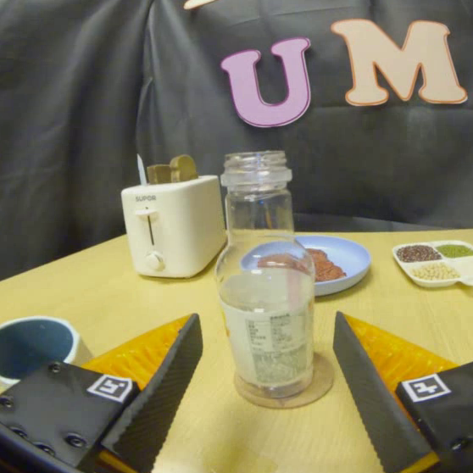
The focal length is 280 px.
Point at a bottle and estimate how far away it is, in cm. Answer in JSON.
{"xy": [265, 271], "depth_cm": 13.6}
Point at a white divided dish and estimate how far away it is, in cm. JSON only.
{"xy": [472, 267], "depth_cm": 31.4}
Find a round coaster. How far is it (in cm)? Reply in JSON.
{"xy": [318, 388], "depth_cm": 18.4}
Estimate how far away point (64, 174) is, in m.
0.664
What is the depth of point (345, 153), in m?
0.724
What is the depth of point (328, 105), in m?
0.709
